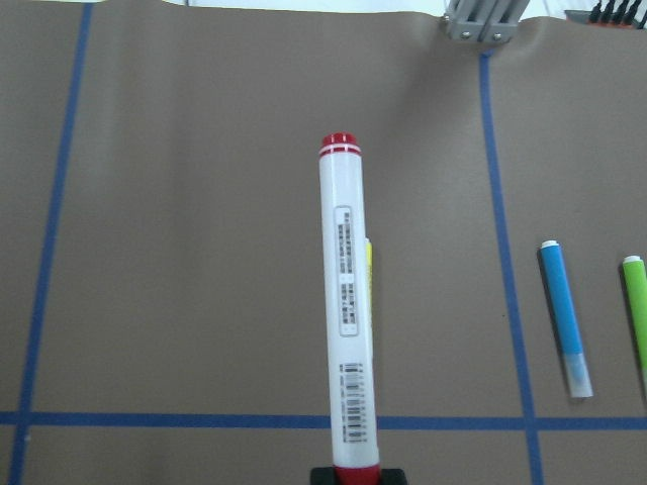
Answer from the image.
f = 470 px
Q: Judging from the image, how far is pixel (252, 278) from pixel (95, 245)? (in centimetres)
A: Roughly 14.6 cm.
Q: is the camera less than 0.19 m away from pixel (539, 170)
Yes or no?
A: no
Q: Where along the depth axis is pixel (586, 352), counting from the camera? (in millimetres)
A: 401 mm, roughly.
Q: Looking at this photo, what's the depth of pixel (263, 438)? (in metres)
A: I'd say 0.378 m.
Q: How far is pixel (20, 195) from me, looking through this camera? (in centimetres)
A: Approximately 43.6 cm.
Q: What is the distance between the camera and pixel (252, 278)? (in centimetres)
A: It's roughly 41.5 cm from the lens.
